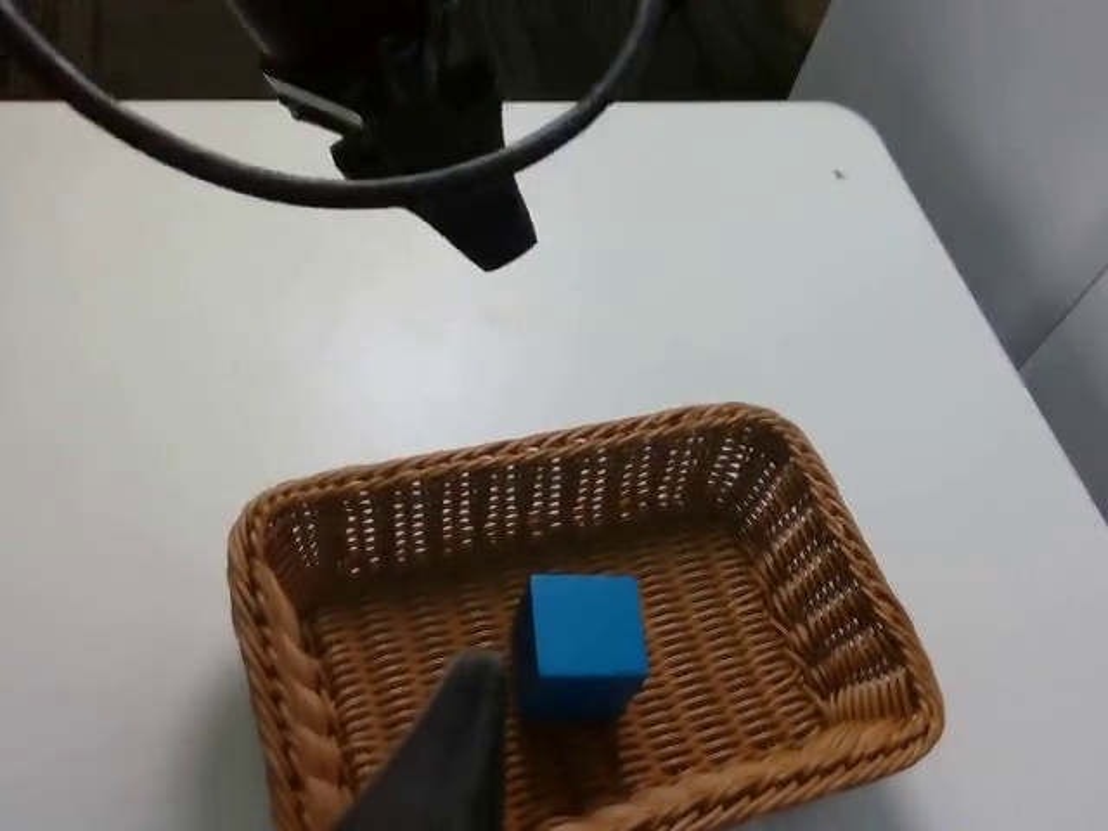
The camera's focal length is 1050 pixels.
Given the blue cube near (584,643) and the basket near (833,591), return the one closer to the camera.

The blue cube.

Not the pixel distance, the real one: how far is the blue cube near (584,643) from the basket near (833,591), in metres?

Around 0.148 m.

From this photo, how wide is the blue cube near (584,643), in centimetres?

Around 6.4 cm.

